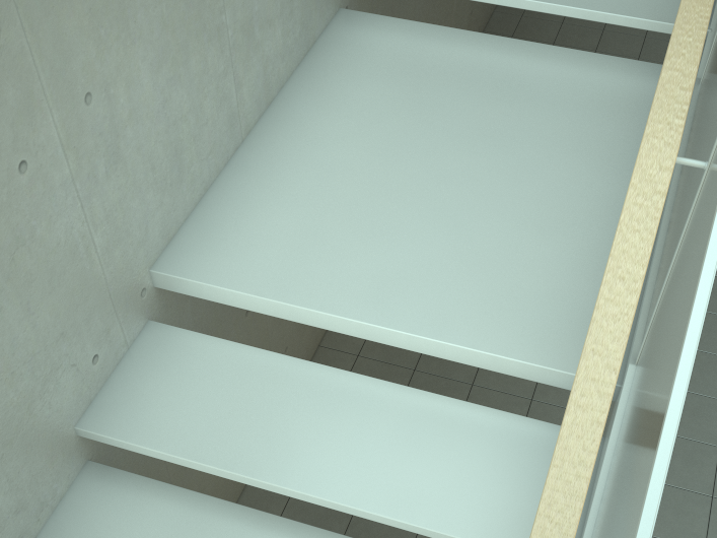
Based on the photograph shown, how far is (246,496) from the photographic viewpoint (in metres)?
4.04

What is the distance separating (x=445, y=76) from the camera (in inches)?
146

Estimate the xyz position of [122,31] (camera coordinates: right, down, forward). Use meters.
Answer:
(-0.62, -0.60, 2.53)

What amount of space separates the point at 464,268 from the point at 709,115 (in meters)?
0.81

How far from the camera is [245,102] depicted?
3354 mm

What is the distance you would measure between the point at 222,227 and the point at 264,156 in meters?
0.41

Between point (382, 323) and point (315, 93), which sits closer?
point (382, 323)

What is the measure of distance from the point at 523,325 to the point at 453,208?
59 cm

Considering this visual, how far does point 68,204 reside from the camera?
2394 mm

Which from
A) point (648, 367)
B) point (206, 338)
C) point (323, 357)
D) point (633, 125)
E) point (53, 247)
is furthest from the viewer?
point (323, 357)

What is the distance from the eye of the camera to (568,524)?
152 cm

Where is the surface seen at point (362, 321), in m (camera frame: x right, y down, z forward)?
(0.01, 0.16, 2.68)

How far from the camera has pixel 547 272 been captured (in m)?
2.83

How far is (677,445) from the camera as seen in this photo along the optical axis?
4251 mm

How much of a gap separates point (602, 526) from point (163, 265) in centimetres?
164

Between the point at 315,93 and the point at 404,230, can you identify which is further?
the point at 315,93

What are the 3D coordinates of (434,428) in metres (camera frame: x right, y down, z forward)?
(0.23, 0.47, 2.54)

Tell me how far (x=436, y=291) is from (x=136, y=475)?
110 cm

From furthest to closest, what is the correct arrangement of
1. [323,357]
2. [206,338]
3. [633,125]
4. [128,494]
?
[323,357], [633,125], [206,338], [128,494]

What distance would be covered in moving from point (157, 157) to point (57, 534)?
1.18 meters

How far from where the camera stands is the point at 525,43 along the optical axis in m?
3.90

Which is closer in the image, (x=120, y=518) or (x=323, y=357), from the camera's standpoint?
(x=120, y=518)

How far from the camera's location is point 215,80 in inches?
122
